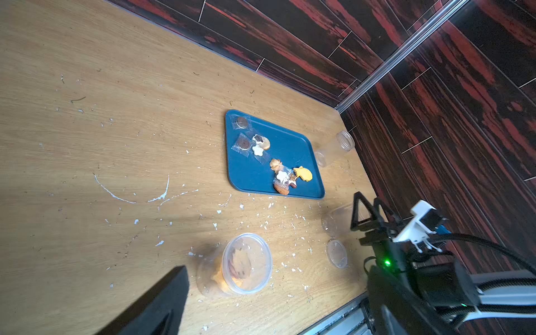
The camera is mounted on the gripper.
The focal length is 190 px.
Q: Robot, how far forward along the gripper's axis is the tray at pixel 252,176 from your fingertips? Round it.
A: approximately 0.33 m
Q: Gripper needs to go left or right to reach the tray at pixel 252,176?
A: left
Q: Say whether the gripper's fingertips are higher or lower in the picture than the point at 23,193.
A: lower
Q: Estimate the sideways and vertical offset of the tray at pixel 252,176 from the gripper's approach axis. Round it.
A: left by 0.05 m, then down by 0.13 m
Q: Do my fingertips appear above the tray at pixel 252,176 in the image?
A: no
